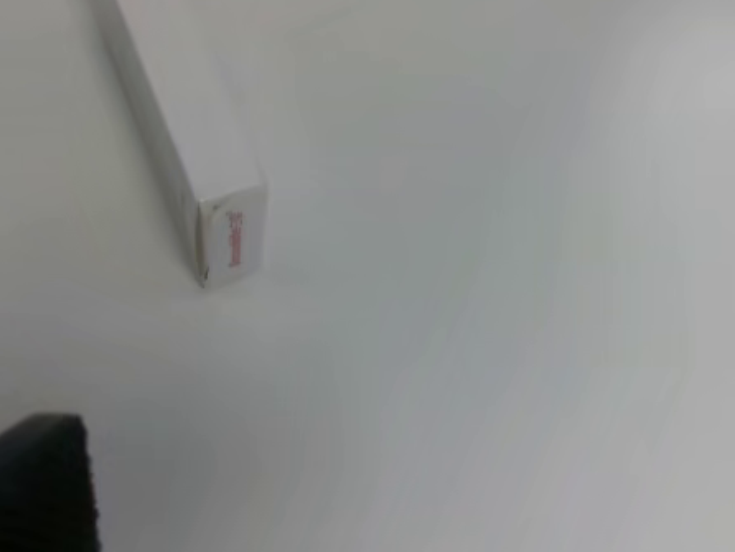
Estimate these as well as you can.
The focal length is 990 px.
Query: What is the current distance between the fingertips and the box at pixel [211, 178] in cm?
Result: 29.8 centimetres
